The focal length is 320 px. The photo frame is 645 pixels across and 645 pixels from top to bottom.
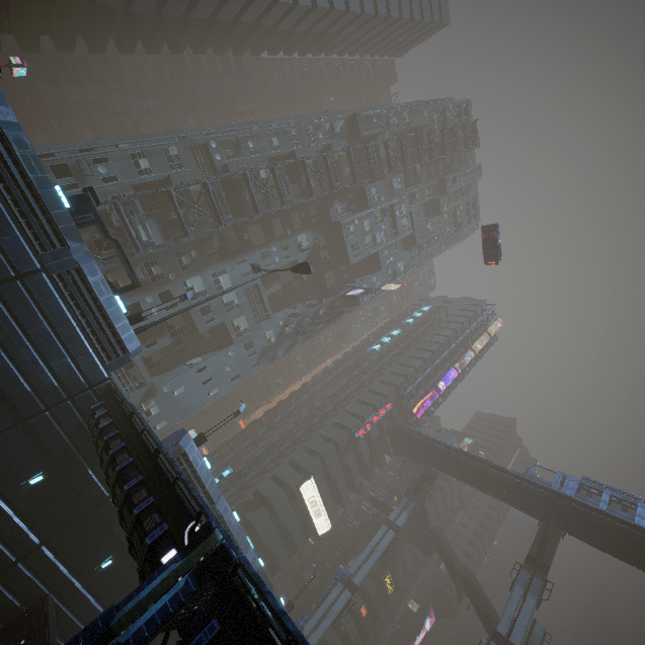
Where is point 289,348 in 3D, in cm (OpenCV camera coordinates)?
(-434, 344, 4230)

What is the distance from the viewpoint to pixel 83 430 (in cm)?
1651

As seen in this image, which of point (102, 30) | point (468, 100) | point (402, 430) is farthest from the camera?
point (468, 100)

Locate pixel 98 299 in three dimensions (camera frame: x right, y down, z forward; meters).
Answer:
(-11.48, -1.19, 16.63)

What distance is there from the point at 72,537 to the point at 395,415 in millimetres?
46741

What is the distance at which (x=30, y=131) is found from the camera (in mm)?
46790

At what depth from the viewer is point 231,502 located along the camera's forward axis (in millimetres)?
42043

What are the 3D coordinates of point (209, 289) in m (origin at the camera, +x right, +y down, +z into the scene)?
(-12.02, -3.54, 34.40)

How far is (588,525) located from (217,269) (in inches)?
1888

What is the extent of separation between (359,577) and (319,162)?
52265 millimetres

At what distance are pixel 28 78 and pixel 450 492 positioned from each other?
10067 centimetres

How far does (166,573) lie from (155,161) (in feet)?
107

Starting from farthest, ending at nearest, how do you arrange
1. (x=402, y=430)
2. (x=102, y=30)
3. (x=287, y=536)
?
(x=402, y=430)
(x=287, y=536)
(x=102, y=30)

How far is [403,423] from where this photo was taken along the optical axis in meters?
59.9

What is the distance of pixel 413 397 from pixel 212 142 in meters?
47.0

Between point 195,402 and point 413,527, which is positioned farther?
point 413,527

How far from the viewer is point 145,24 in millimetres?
32879

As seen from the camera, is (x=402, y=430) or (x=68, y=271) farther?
(x=402, y=430)

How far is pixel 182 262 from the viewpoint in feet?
107

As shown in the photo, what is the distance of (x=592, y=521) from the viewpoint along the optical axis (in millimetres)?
33834

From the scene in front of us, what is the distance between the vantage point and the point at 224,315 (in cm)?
3587

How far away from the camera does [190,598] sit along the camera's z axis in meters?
6.83

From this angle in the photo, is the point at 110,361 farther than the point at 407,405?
No
